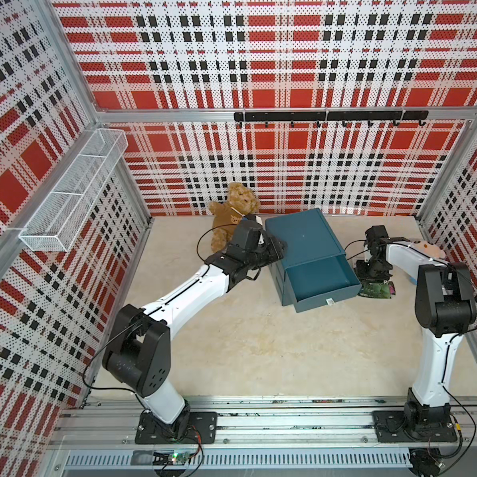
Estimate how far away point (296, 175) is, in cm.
114.6
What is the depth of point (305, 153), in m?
1.06
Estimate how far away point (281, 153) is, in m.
1.06
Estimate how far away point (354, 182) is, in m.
1.18
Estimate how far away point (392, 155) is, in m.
1.07
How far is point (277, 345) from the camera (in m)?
0.90
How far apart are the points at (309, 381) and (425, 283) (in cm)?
44.2
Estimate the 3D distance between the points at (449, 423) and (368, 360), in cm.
23.8
